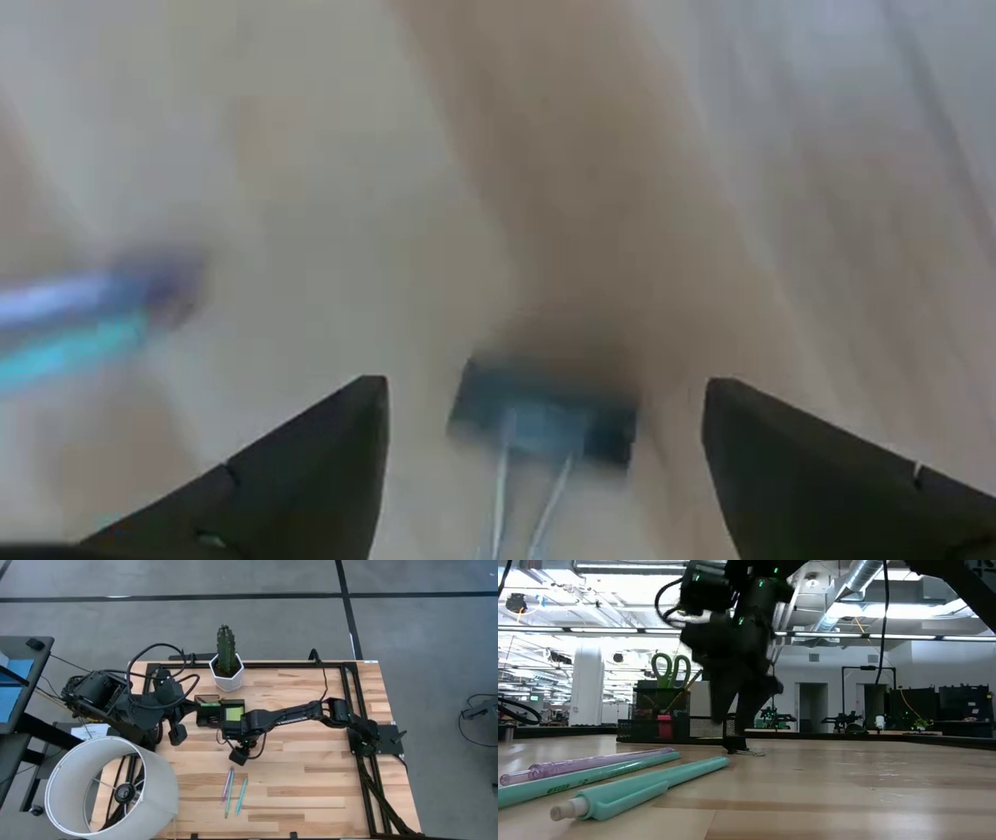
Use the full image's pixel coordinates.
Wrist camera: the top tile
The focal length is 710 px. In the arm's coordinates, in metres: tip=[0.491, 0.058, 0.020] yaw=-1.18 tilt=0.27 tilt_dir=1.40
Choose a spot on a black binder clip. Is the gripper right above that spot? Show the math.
Black binder clip: at (541, 419)
Where the gripper would land: (566, 346)
Error right in the picture ≈ -0.003 m
Error up in the picture ≈ -0.014 m
Picture right, in the arm's axes = (cos(yaw), sin(yaw)) = (cos(-1.18), sin(-1.18)) = (0.381, -0.925)
Picture up, in the arm's axes = (-sin(yaw), cos(yaw)) = (0.925, 0.381)
Move = error right × picture right + error up × picture up = -0.003 × (0.381, -0.925) + (-0.014) × (0.925, 0.381) = (-0.014, -0.003) m
Goal = tip + move = (0.491, 0.058) + (-0.014, -0.003) = (0.477, 0.055) m
Length of the move = √((-0.014)² + (-0.003)²) = 0.014 m
Lined up (within 0.02 m)? 0.014 < 0.02, so yes
